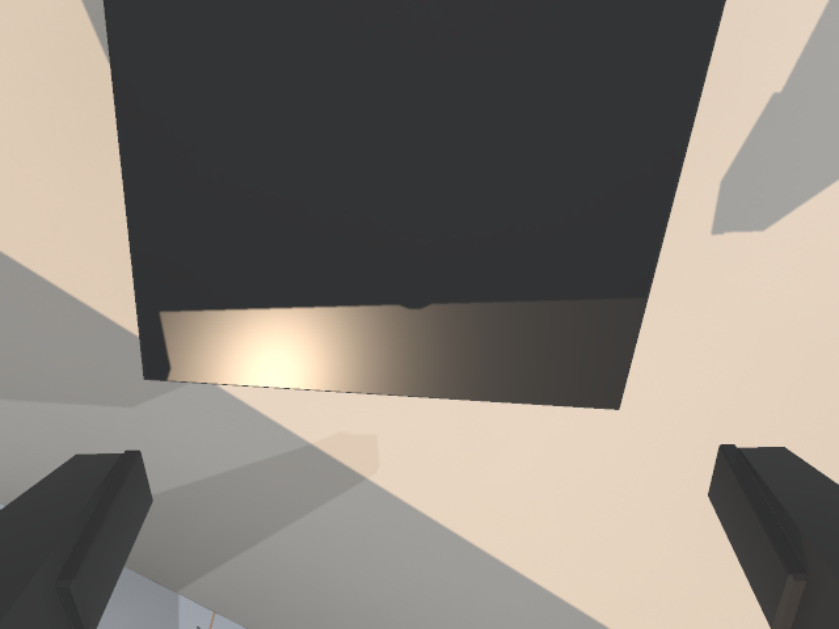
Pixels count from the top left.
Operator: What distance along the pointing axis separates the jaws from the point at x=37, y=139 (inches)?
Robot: About 1.4 inches, forward only.
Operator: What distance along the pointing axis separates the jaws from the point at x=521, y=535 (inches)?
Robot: About 1.4 inches, forward only.
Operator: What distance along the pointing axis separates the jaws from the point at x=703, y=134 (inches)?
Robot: About 1.4 inches, forward only.
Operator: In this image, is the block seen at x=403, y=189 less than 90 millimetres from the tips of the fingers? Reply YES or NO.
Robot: YES.
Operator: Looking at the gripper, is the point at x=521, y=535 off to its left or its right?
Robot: Right.
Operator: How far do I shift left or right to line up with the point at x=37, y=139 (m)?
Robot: Maybe 0.058 metres left.
